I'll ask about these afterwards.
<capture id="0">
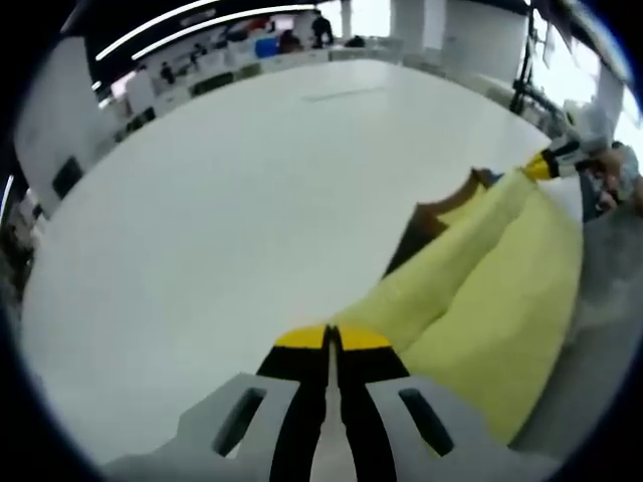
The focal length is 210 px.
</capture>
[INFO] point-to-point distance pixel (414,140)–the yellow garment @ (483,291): 0.235 meters
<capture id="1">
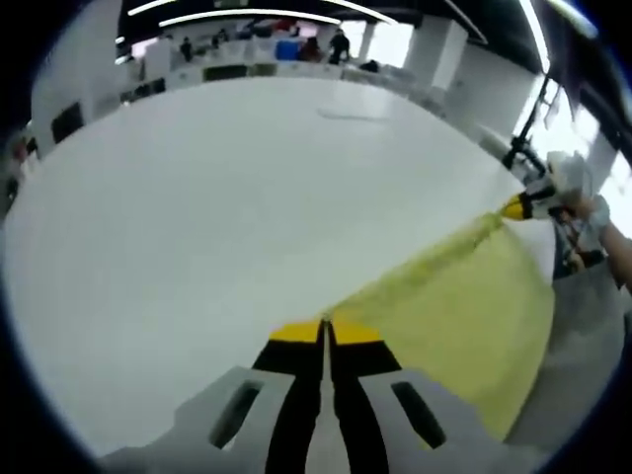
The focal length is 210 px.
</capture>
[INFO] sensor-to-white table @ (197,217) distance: 0.179 meters
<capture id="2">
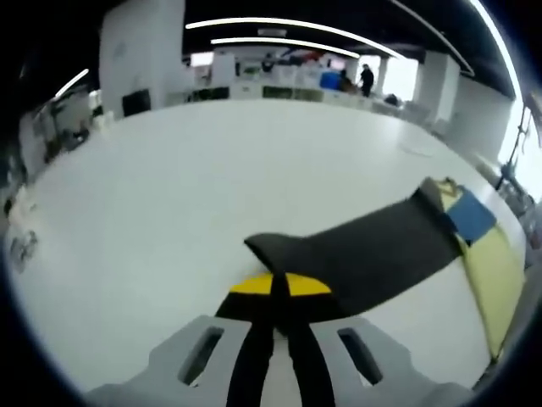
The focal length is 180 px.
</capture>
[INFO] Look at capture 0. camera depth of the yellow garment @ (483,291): 0.130 meters
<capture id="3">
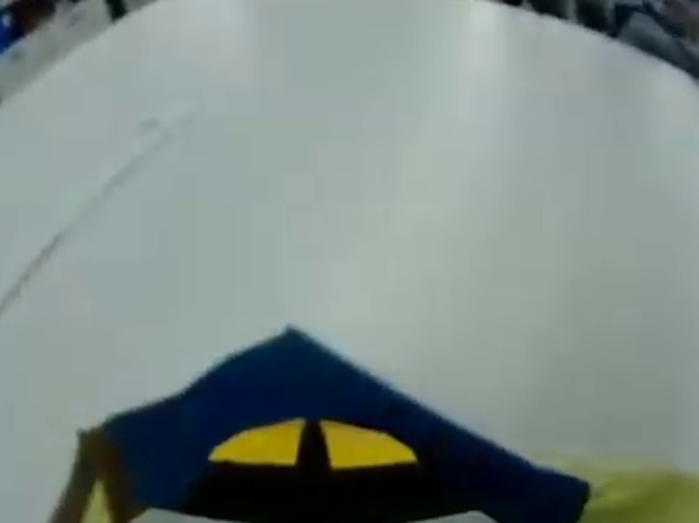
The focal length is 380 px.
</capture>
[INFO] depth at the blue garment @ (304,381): 0.157 meters
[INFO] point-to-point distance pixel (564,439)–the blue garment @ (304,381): 0.120 meters
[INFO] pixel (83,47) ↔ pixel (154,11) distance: 0.174 meters
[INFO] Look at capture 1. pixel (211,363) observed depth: 0.104 meters
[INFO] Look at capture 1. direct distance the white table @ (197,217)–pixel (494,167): 0.823 meters
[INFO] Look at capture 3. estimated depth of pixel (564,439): 0.137 meters
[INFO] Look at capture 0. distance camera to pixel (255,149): 0.276 meters
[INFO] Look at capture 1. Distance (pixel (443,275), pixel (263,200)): 0.201 meters
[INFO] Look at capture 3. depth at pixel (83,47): 0.566 meters
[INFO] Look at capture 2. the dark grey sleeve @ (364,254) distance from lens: 0.163 meters
